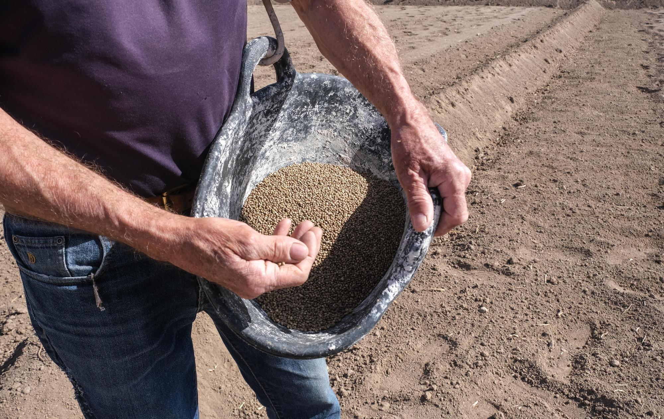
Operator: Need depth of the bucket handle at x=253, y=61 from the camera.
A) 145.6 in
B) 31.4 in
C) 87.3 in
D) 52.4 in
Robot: B) 31.4 in
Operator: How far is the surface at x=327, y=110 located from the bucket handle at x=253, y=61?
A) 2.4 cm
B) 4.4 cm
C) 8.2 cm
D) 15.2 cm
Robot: D) 15.2 cm
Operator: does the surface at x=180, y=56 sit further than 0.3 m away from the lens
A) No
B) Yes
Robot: B) Yes
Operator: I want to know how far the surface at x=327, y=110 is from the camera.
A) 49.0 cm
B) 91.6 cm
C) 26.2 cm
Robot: B) 91.6 cm
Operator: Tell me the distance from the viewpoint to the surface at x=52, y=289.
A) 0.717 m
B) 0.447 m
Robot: A) 0.717 m
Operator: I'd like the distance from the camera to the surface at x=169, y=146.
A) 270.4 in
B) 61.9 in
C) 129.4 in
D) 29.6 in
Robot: D) 29.6 in
